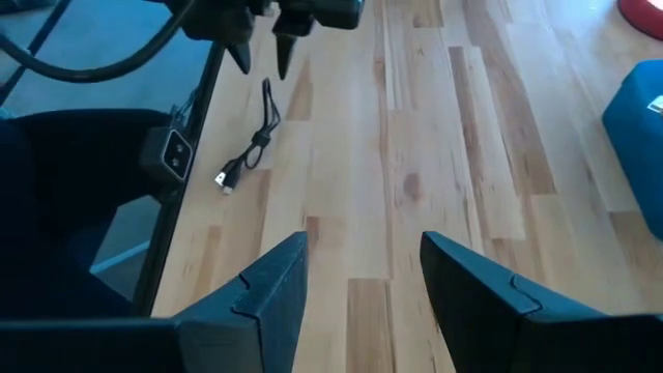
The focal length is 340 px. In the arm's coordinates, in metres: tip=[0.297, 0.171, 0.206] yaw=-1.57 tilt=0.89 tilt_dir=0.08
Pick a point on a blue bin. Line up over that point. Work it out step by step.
Blue bin: pixel (632, 118)
Spot straight below the gripper: (374, 332)
Offset right in the picture ≈ 0.282 m
Offset up in the picture ≈ 0.201 m
Picture right, in the arm's axes = (cos(yaw), sin(yaw)) = (cos(-1.57), sin(-1.57)) = (0.001, -1.000)
Picture up, in the arm's axes = (-sin(yaw), cos(yaw)) = (1.000, 0.001)
Move = offset right * picture right + offset up * picture up = 0.282 * (0.001, -1.000) + 0.201 * (1.000, 0.001) = (0.201, -0.282) m
Goal = tip + move = (0.297, 0.171) + (0.201, -0.282) = (0.498, -0.111) m
Length of the move = sqrt(0.201^2 + (-0.282)^2) = 0.346 m
Lined up already (within 0.02 m)? 0.346 >= 0.02, so no
